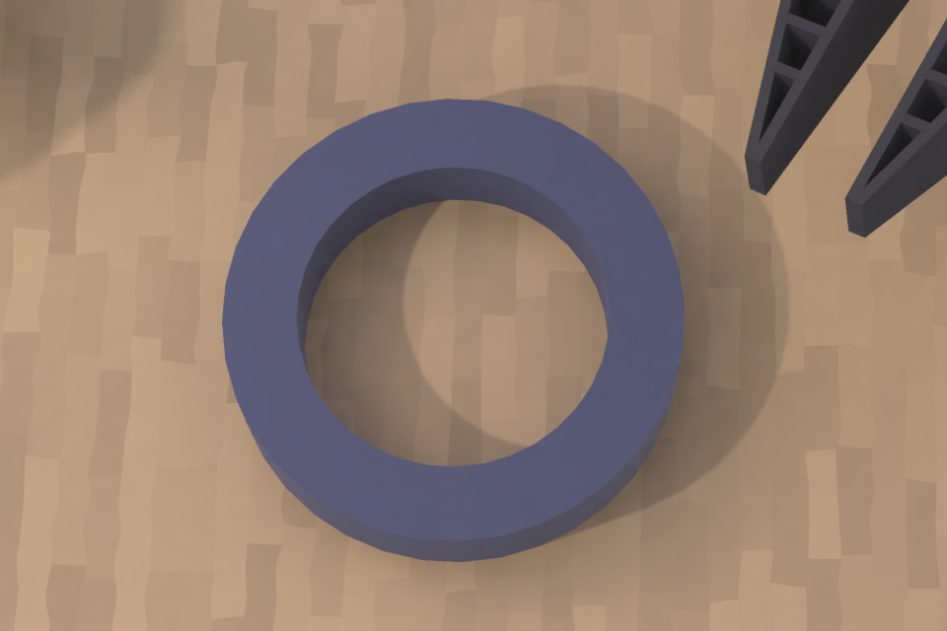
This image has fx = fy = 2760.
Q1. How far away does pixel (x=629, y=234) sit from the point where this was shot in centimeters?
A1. About 67.3 centimeters.

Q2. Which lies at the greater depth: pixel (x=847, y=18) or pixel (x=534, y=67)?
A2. Pixel (x=534, y=67).

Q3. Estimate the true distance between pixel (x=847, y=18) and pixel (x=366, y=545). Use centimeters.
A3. About 18.8 centimeters.

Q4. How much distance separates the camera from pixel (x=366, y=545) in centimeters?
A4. About 67.7 centimeters.

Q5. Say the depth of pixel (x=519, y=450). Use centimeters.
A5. About 68.3 centimeters.

